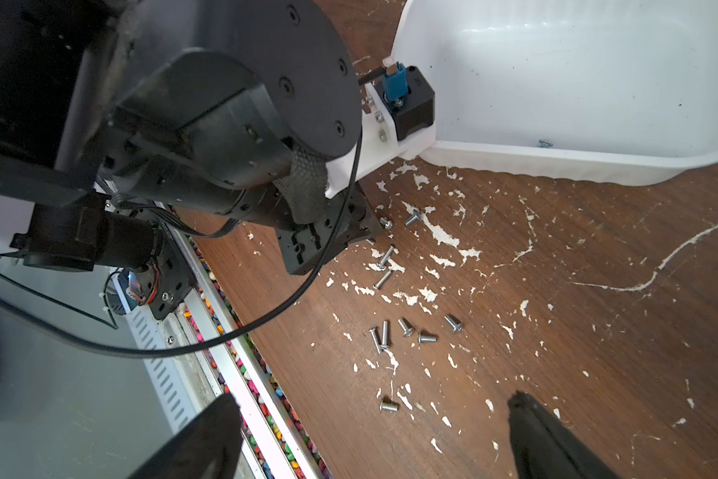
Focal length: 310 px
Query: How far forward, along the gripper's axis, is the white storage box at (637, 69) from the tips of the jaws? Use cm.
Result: Roughly 22.3 centimetres
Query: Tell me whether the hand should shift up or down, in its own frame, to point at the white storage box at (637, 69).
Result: Up
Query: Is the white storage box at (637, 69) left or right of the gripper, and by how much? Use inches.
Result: 8.6 inches to the right
